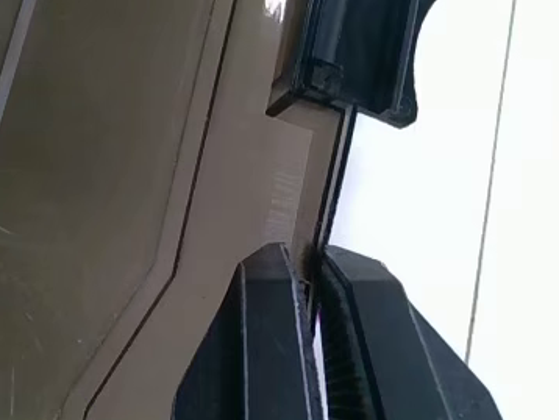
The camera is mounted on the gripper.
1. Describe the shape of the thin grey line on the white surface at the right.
It is a long, nearly straight line.
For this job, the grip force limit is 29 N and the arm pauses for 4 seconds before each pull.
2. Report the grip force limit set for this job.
29 N
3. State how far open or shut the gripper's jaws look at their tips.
Nearly shut
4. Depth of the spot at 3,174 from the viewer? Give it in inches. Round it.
Approximately 4 in.
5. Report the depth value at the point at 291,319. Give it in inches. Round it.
Approximately 3 in.
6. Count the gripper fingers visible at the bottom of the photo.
There are two gripper fingers.
